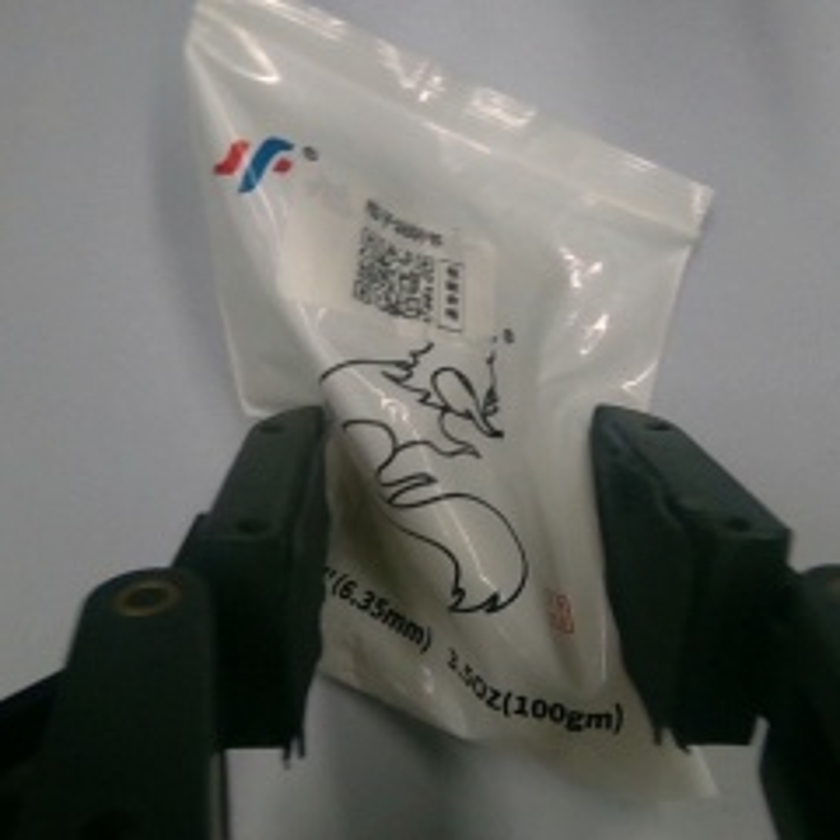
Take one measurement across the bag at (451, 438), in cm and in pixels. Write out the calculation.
Physical span ~ 8.4 cm
Edge pixels: (449, 77), (453, 731)
Apparent span = sqrt((453 - 449)**2 + (731 - 77)**2) = 654 px
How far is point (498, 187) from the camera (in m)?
0.096
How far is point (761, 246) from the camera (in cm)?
11.4
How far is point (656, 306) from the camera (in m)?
0.099
